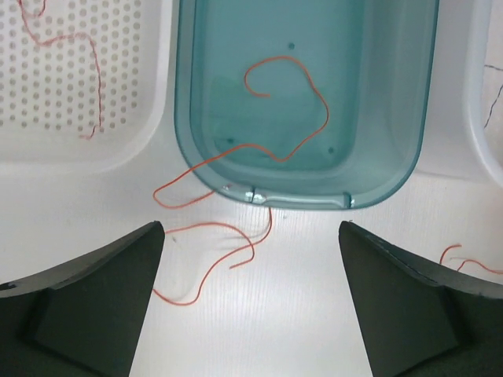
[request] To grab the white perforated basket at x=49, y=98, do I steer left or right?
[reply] Left
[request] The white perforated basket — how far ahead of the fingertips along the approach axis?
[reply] 20.4 cm
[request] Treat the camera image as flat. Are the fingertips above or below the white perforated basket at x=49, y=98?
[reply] Below
